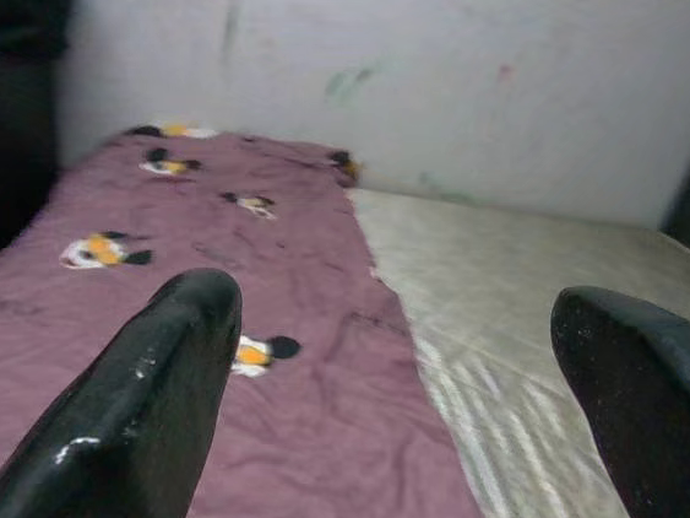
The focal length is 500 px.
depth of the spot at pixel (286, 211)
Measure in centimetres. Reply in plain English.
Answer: Somewhere near 107.7 centimeters.
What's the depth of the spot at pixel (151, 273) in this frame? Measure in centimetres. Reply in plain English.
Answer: Roughly 78.8 centimeters from the viewpoint.
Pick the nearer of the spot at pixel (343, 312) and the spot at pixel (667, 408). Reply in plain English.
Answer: The spot at pixel (667, 408), it seems.
